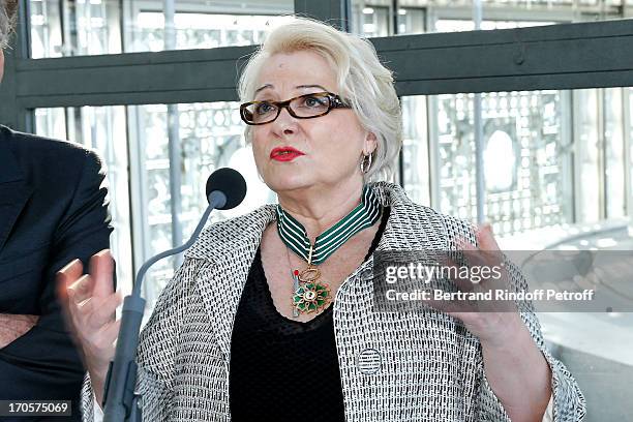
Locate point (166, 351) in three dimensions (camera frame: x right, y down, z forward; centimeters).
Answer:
(-33, 31, 232)

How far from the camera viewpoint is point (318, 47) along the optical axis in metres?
2.32

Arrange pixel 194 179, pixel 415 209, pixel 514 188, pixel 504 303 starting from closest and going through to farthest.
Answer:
pixel 504 303, pixel 415 209, pixel 514 188, pixel 194 179

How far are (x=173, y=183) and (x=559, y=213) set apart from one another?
1311 millimetres

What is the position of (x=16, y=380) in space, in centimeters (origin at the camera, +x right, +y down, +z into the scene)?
(-72, 40, 250)

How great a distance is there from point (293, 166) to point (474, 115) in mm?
725

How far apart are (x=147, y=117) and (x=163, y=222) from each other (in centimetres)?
35

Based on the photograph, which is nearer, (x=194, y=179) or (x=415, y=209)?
(x=415, y=209)

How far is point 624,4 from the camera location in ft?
8.00

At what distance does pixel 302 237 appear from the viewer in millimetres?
2348

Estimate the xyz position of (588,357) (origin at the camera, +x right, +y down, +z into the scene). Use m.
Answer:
(0.69, 0.37, 2.68)

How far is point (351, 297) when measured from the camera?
2.18 metres

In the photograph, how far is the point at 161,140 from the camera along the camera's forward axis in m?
3.42

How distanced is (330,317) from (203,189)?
1263 mm

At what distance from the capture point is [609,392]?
104 inches

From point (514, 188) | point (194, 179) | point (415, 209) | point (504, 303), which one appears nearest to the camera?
point (504, 303)

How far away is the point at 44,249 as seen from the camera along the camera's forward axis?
260 centimetres

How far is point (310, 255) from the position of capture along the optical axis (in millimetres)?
2322

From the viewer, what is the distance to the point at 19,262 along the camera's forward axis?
2576 millimetres

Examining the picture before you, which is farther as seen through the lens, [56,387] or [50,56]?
[50,56]

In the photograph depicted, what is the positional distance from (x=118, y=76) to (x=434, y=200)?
112cm

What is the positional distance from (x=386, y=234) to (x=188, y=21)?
131 cm

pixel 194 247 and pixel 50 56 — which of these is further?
pixel 50 56
